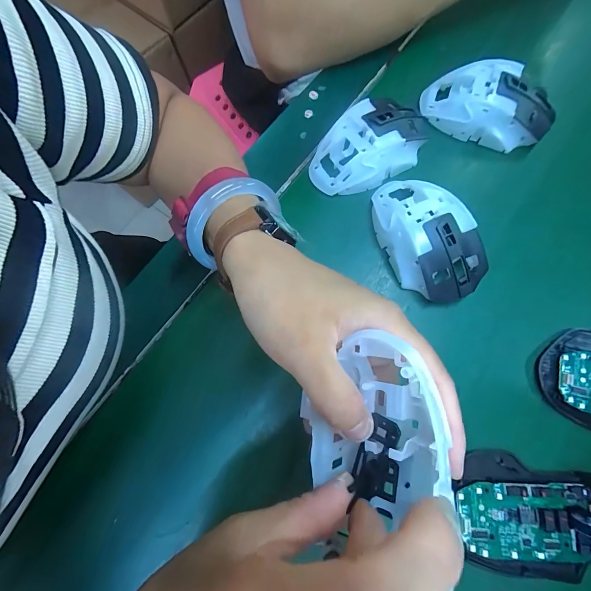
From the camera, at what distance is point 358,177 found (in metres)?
0.274

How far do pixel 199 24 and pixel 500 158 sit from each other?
2.539 ft

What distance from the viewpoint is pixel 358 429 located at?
0.471ft

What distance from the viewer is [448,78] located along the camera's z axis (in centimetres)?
29.3

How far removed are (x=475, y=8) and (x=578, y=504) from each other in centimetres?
44.9

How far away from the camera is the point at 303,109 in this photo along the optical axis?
31.5cm

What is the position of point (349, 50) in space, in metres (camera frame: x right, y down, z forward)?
(0.055, -0.250, 0.316)

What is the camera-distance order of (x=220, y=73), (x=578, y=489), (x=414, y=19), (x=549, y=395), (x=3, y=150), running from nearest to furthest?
(x=3, y=150)
(x=578, y=489)
(x=549, y=395)
(x=414, y=19)
(x=220, y=73)

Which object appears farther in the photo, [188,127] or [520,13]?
[520,13]

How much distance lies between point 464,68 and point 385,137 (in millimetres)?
108

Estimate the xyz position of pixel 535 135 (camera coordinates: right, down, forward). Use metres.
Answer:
(0.222, -0.148, 0.287)

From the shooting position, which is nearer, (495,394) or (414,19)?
(495,394)

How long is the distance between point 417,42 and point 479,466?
1.355 ft

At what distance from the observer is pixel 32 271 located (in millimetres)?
151

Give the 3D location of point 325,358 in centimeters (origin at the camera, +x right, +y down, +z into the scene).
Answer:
(1.3, 2.7, 13.5)

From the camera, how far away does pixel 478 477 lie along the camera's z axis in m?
0.225

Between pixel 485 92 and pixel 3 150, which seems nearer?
pixel 3 150

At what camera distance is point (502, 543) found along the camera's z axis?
8.27 inches

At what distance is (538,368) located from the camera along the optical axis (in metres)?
0.245

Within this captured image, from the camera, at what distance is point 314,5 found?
0.284 m

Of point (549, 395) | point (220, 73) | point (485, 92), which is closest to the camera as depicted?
point (549, 395)

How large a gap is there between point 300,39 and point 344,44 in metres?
0.057

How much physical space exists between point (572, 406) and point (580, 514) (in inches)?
2.76
